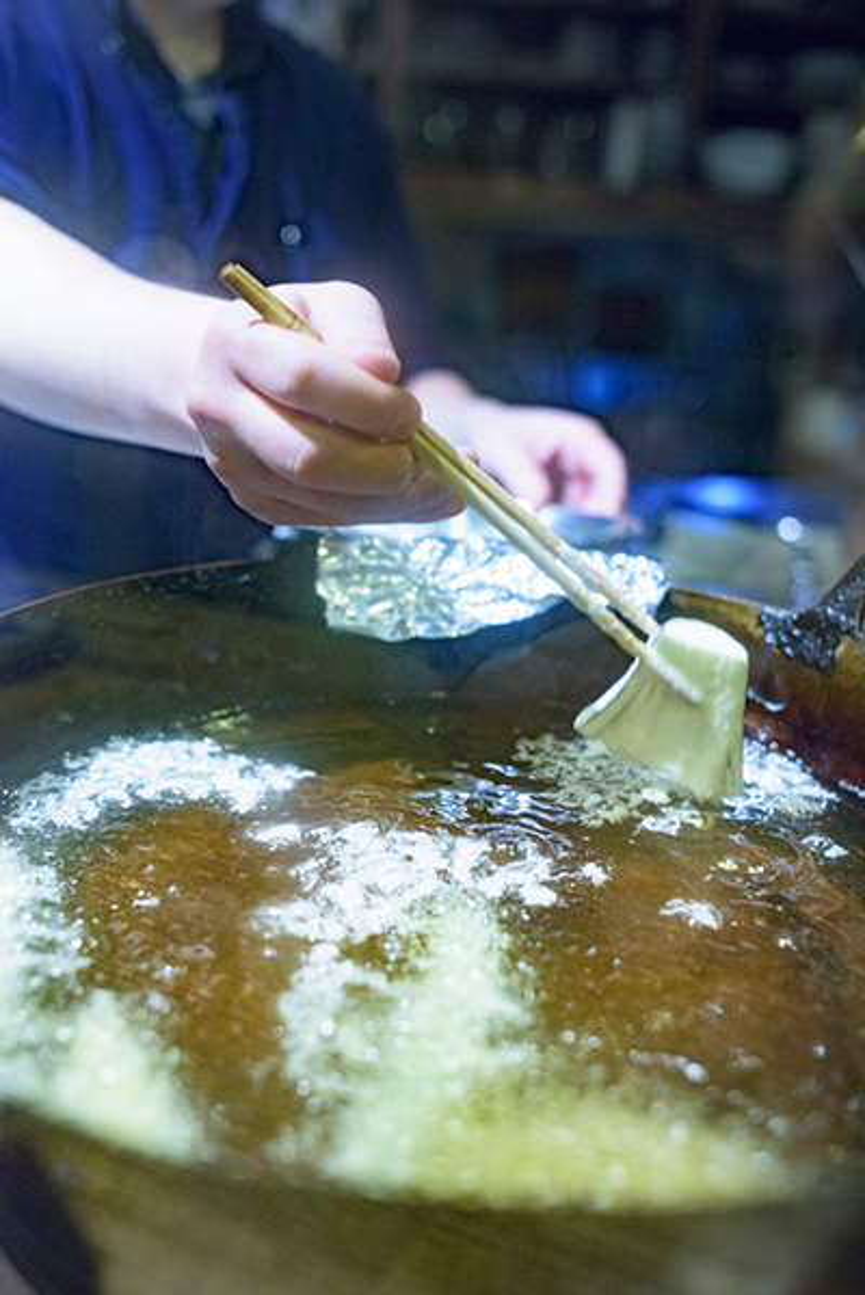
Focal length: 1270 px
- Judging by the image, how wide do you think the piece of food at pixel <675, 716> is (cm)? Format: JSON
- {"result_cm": 7}
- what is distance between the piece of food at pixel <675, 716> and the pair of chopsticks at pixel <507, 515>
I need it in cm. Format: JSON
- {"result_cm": 13}
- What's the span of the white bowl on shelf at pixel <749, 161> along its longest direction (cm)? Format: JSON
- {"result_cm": 13}
